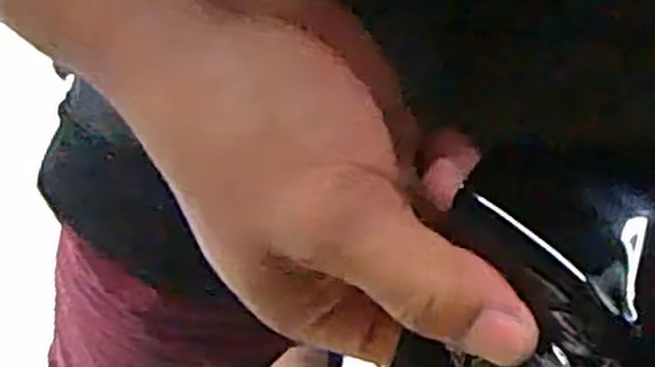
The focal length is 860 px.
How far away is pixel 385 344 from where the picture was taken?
0.222 metres

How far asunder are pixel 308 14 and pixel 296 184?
0.178 ft

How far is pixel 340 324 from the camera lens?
220 millimetres

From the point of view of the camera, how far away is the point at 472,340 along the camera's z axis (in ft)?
0.663

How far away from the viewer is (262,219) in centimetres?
19.9

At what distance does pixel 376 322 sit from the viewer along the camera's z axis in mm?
221

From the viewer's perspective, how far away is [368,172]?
19.6cm

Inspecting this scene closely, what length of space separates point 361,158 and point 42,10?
9.8cm

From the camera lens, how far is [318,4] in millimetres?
228

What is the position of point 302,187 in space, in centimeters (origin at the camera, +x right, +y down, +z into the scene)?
(-0.6, 0.1, 19.5)

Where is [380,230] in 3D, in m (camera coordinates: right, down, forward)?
(0.012, 0.011, 0.196)

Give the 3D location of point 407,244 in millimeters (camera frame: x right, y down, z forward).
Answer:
(18, 14, 198)

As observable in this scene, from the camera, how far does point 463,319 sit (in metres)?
0.200

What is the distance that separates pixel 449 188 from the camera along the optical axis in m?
0.212
